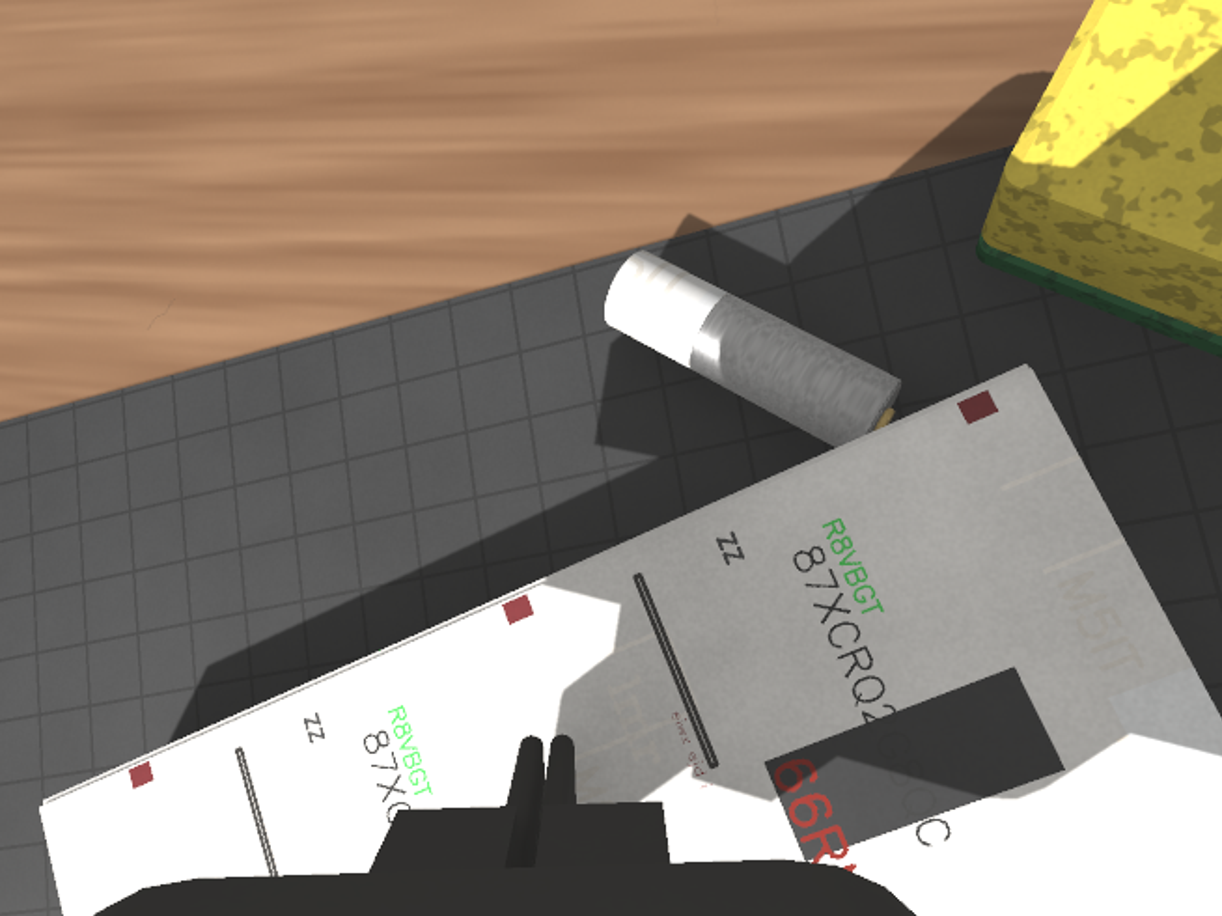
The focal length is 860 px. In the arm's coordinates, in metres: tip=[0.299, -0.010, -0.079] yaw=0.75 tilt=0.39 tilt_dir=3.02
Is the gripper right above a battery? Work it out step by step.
Battery: at (750, 351)
Spot straight below the gripper: (556, 788)
Gap right in the image: about 0.031 m
Gap up in the image: about 0.067 m
Image right, in the arm's axes = (cos(yaw), sin(yaw)) = (cos(0.75), sin(0.75)) = (0.732, 0.682)
Image up, in the arm's axes = (-sin(yaw), cos(yaw)) = (-0.682, 0.732)
Move = gap right * image right + gap up * image up = 0.031 * (0.732, 0.682) + 0.067 * (-0.682, 0.732) = (-0.023, 0.070) m
Goal = tip + move = (0.299, -0.010) + (-0.023, 0.070) = (0.276, 0.060) m
Length of the move = sqrt((-0.023)^2 + 0.070^2) = 0.074 m
Lined up (within 0.02 m)? 0.074 >= 0.02, so no
